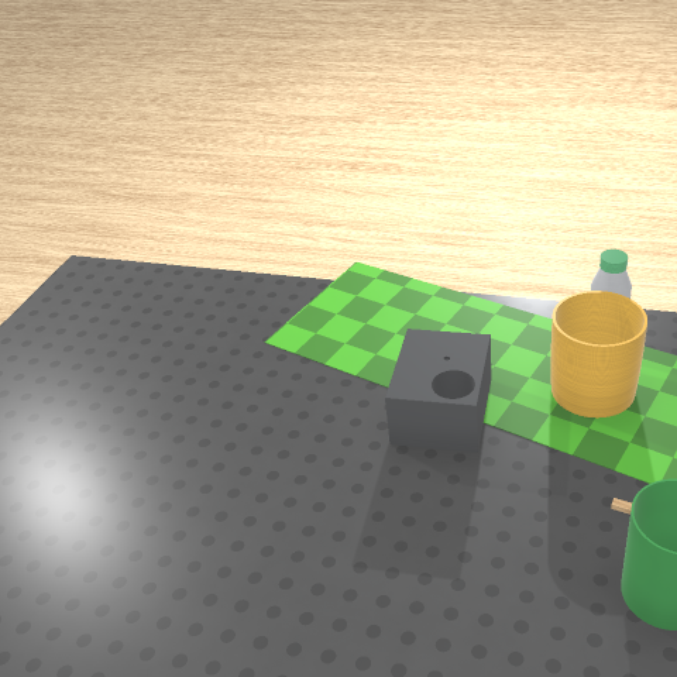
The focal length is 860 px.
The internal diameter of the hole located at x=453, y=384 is 45 mm.
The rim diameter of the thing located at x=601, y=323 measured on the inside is 92 mm.
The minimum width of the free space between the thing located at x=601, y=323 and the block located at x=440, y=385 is 66 mm.
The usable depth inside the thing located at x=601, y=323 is 95 mm.
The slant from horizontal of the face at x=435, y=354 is 0°.
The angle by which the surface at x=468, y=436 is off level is 90°.
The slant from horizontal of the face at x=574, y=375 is 89°.
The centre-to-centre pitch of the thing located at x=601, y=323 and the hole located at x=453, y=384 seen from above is 167 mm.
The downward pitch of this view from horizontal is 37°.
